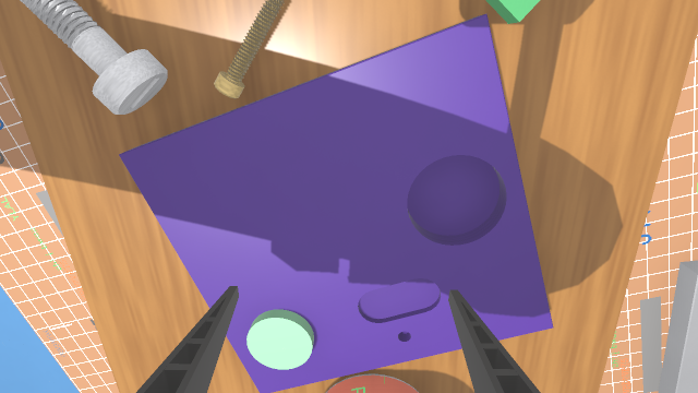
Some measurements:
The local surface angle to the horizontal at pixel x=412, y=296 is 0°.
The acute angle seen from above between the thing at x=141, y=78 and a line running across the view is 48°.
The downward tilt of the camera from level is 68°.
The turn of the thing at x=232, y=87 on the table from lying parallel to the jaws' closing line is 56°.
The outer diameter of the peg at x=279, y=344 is 37mm.
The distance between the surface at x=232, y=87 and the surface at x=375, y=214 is 89mm.
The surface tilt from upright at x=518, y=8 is 90°.
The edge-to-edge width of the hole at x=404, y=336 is 7mm.
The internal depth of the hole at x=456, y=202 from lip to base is 11mm.
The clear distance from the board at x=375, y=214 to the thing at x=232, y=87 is 4mm.
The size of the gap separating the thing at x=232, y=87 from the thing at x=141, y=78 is 21mm.
